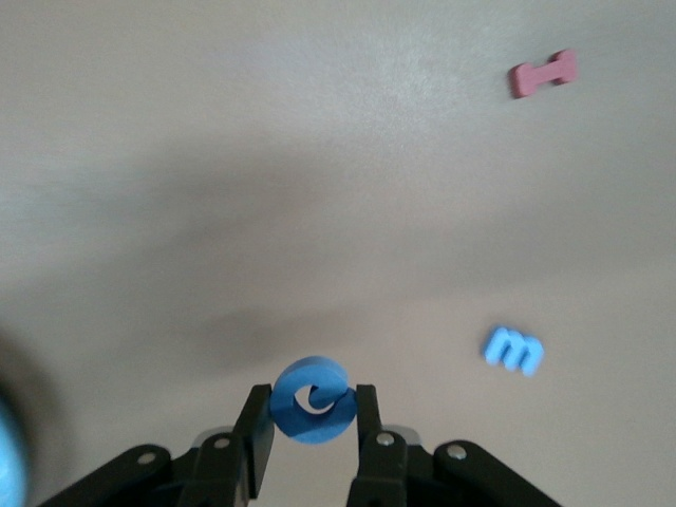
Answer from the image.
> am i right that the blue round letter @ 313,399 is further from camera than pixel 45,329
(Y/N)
N.
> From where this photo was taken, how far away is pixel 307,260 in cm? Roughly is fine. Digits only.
23
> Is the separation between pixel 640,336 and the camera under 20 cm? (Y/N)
N.
